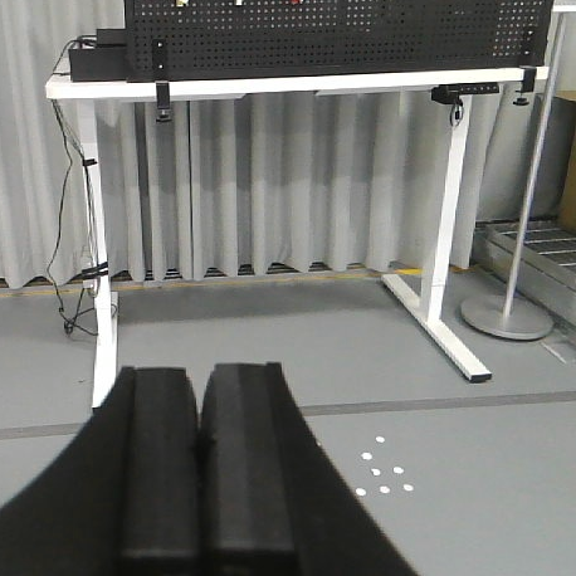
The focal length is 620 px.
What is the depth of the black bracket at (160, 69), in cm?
132.2
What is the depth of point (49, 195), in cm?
217.7
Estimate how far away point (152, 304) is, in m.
2.221
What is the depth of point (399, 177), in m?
2.284
